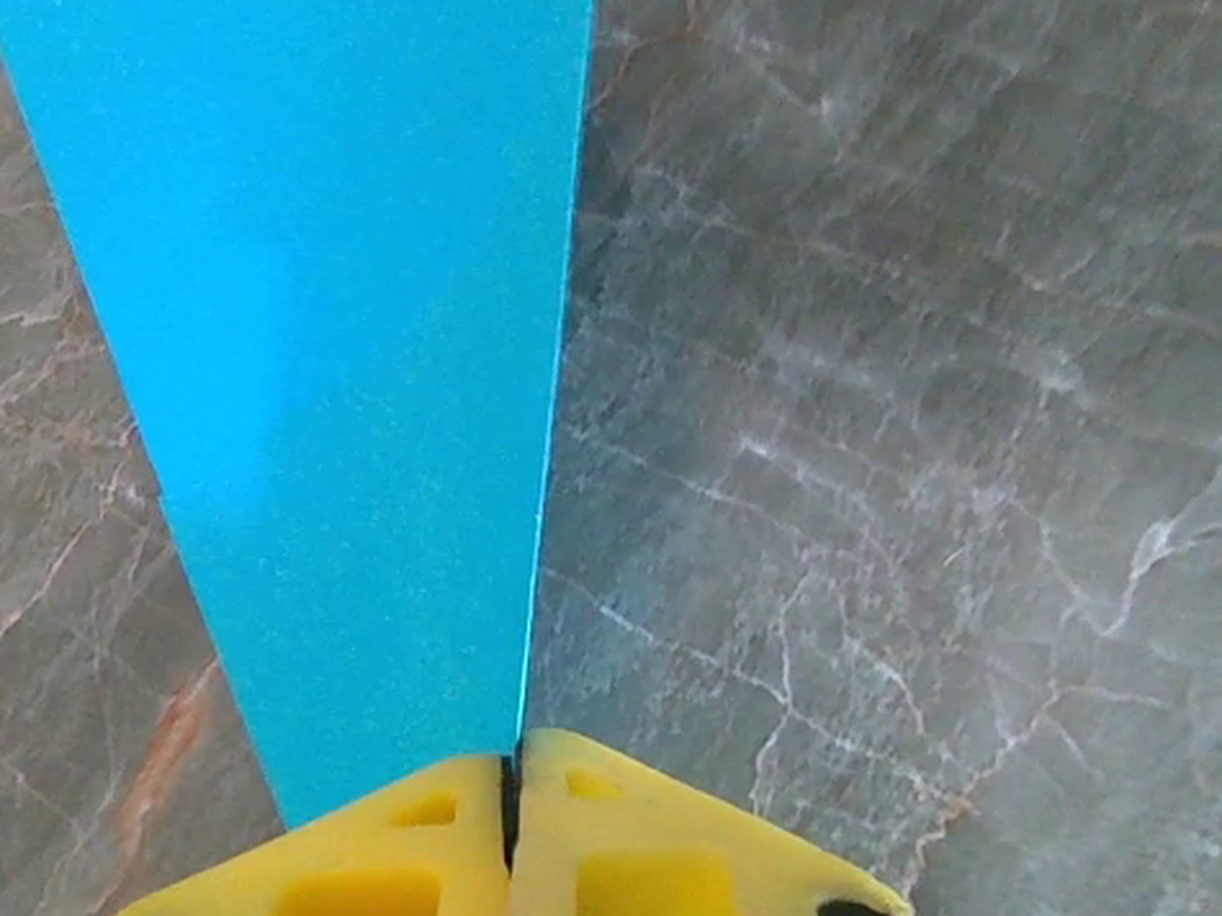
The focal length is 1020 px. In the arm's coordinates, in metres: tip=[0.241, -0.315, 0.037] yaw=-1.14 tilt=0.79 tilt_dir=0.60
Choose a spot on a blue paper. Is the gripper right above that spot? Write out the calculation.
Blue paper: pixel (291, 27)
Where the gripper would land: (572, 790)
Gap right in the picture ≈ -0.036 m
Gap up in the picture ≈ 0.102 m
Picture right, in the arm's axes = (cos(yaw), sin(yaw)) = (cos(-1.14), sin(-1.14)) = (0.418, -0.909)
Picture up, in the arm's axes = (-sin(yaw), cos(yaw)) = (0.909, 0.418)
Move = gap right × picture right + gap up × picture up = -0.036 × (0.418, -0.909) + 0.102 × (0.909, 0.418) = (0.078, 0.075) m
Goal = tip + move = (0.241, -0.315) + (0.078, 0.075) = (0.319, -0.240) m
Distance to move = √(0.078² + 0.075²) = 0.108 m
Lined up (within 0.02 m)? 0.108 ≥ 0.02, so no
